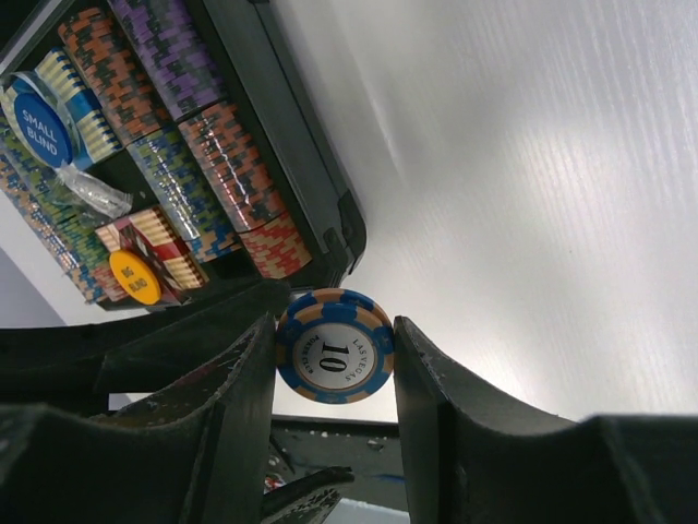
> How wide should I open the fingers to get around the chip at [333, 346] in centimeters? Return JSON.
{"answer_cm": 2.8}
> checking depth order, the yellow button or the chip at [333, 346] nearer the camera? Return JSON.
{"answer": "chip"}
